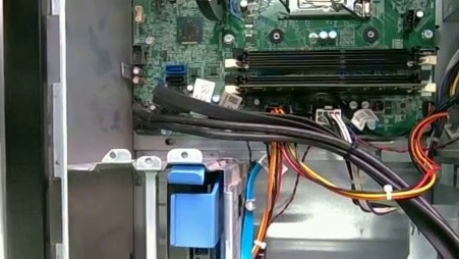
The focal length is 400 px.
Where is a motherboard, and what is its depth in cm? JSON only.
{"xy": [295, 13], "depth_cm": 32.0}
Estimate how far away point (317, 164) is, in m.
0.343
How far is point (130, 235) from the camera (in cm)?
34.5
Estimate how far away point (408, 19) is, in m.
0.307
